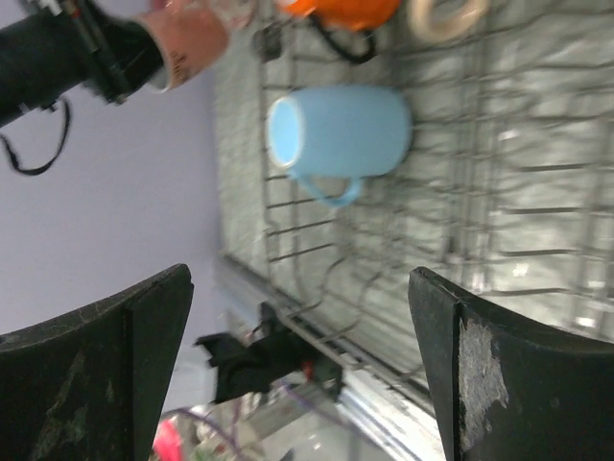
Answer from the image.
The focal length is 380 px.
To fit around the light blue cup at x=348, y=132, the fingers should spread 123 millimeters.
The light blue cup at x=348, y=132 lies at roughly 300 millimeters from the camera.
Comparing how far the pink mug at x=190, y=37 and the dish rack at x=497, y=202 are from the camera, the nearer is the dish rack.
